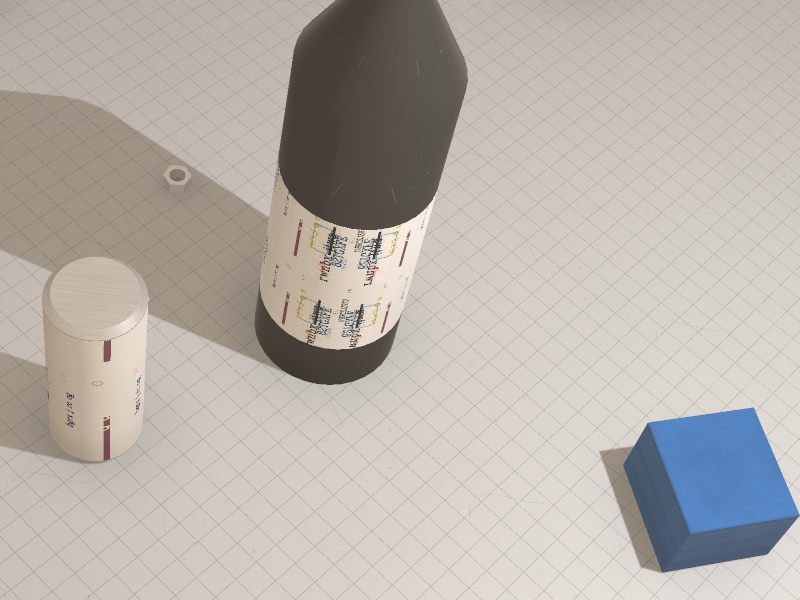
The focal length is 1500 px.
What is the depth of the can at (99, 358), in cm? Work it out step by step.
Actual size ≈ 5.1 cm
Edges: (45, 358), (145, 358)
Size in the image = 145 − 45 = 100 px
Distance from the camera = focal length × actual size ÷ size in the image = 1500 × 5.1 ÷ 100 = 76.5 cm
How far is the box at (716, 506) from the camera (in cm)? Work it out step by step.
Actual size ≈ 9.0 cm
Edges: (684, 417), (736, 559)
Size in the image = √((736 − 684)² + (559 − 417)²) = 151 px
Distance from the camera = focal length × actual size ÷ size in the image = 1500 × 9.0 ÷ 151 = 89.4 cm
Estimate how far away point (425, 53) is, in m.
0.71
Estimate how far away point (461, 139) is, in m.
1.04
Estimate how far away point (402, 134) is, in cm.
72.3
